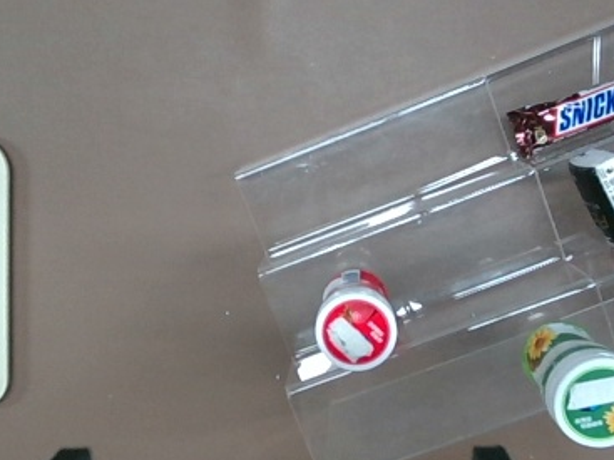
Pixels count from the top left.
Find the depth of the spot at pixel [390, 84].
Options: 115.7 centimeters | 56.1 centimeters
56.1 centimeters
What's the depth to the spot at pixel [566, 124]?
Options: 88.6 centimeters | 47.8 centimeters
47.8 centimeters
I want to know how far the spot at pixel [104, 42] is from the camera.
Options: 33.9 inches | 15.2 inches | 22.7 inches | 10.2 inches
22.7 inches
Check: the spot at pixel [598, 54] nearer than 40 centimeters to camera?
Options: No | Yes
No
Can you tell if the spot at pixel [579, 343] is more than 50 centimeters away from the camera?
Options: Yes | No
No
